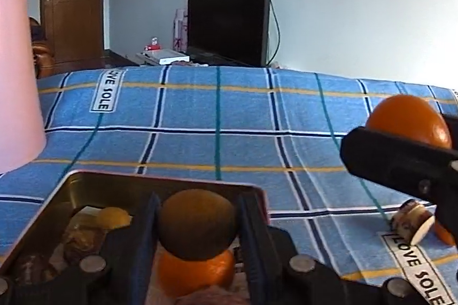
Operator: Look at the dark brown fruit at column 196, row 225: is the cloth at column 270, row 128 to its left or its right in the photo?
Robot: Right.
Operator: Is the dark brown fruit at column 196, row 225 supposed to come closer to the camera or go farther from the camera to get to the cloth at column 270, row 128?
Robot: Farther.
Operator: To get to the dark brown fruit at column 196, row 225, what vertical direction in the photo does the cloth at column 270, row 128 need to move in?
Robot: Down.
